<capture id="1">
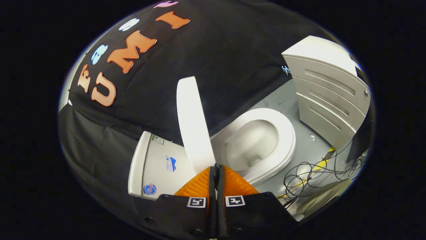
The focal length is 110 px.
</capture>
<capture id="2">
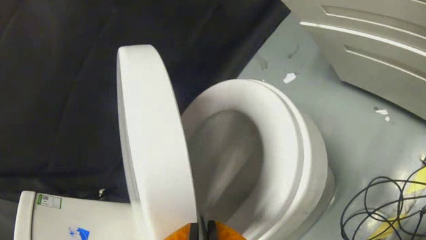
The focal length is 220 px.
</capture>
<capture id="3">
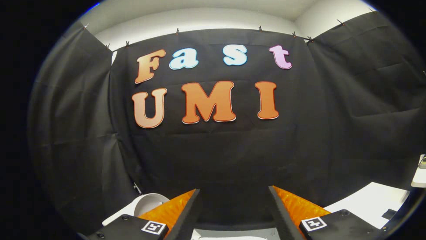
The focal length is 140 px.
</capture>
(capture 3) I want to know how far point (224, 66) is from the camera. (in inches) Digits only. 43.1
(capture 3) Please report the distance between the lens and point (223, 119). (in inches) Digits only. 40.6
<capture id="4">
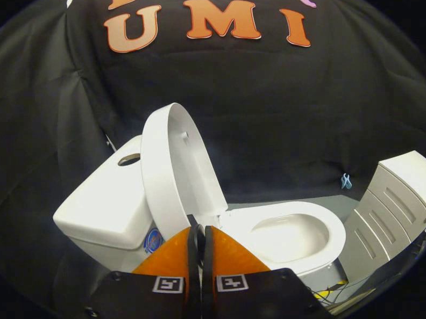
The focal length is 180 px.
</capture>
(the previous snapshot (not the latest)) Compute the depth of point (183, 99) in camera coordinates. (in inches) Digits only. 41.5
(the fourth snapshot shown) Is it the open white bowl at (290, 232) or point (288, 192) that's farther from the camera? point (288, 192)
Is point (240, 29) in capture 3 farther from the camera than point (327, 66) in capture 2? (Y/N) Y
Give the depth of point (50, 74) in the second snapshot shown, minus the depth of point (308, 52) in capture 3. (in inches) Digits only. -18.1
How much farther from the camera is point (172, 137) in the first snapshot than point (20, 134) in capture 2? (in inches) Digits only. 17.6
